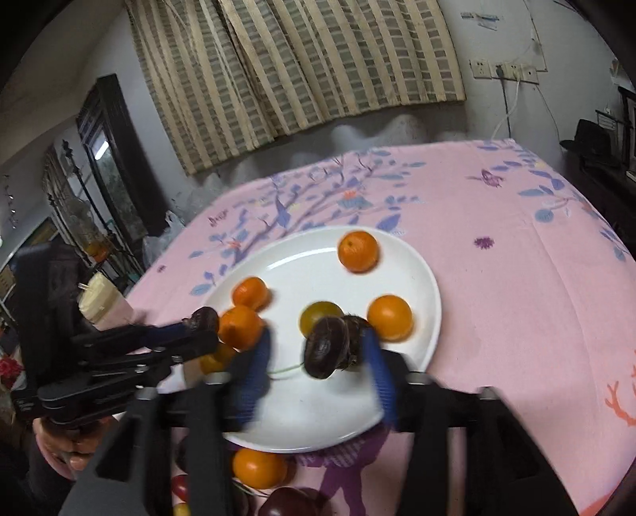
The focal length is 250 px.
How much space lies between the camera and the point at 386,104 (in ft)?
2.538

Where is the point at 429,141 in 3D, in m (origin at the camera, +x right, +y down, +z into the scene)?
(0.467, -0.546, 0.858)

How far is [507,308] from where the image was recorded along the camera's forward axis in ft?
0.551

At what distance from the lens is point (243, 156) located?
1.110m

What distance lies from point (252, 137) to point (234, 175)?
1.285ft

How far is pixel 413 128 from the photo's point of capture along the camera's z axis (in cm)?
83.9

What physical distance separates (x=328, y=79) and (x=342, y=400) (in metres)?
1.052

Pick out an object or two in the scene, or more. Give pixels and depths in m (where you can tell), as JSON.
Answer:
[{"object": "striped curtain", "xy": [302, 68], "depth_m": 0.714}, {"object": "dark purple fruit", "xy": [327, 352], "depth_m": 0.124}, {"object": "lidded cup", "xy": [101, 304]}, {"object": "pink tablecloth", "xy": [517, 254], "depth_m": 0.200}]

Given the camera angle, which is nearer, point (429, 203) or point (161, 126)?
point (429, 203)

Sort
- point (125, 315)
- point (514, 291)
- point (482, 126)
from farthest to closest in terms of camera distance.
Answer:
point (482, 126), point (125, 315), point (514, 291)

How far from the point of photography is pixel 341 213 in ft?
1.280

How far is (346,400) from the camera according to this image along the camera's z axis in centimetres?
16.4

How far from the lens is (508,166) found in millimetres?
334

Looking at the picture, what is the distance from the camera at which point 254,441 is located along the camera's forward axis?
5.29 inches

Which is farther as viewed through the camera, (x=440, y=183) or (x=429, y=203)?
(x=440, y=183)

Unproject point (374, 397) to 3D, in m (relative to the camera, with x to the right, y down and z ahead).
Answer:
(0.039, 0.091, 0.155)

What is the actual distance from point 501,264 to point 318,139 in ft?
3.237

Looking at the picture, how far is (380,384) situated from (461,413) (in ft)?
0.112
